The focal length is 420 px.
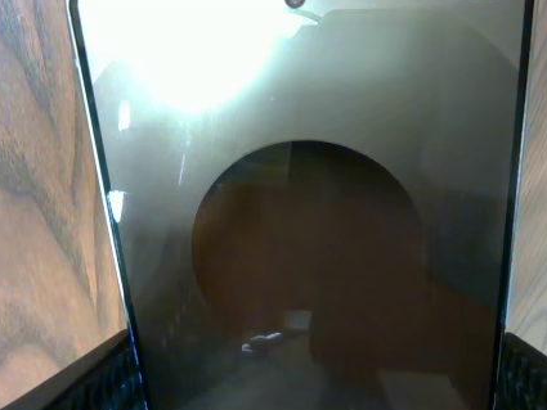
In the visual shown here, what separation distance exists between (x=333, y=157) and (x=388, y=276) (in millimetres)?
26

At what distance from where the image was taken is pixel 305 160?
0.076 meters

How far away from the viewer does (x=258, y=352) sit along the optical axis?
89mm

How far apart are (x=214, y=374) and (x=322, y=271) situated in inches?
1.34

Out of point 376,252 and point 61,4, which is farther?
point 61,4

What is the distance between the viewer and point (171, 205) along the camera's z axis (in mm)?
82

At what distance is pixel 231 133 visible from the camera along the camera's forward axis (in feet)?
0.250

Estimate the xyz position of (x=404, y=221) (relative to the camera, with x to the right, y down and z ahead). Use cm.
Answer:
(2.5, 0.3, 7.6)

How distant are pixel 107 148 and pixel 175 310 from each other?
1.36 inches

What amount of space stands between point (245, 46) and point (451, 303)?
61 mm

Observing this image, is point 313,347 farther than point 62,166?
No

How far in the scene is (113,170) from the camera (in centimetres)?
8.1

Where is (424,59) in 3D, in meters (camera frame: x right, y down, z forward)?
(0.025, -0.024, 0.067)

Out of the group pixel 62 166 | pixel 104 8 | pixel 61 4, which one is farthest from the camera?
pixel 62 166

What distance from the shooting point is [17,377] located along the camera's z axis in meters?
0.259

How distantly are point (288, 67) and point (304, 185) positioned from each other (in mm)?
21

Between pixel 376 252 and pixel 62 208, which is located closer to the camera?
pixel 376 252

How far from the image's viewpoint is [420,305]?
8.0cm

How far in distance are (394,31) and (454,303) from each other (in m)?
0.052

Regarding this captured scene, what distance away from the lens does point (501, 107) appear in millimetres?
67

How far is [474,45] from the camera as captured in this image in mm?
65

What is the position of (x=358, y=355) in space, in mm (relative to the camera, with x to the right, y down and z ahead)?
(18, 32, 86)

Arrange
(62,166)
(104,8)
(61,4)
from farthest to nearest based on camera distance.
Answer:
1. (62,166)
2. (61,4)
3. (104,8)
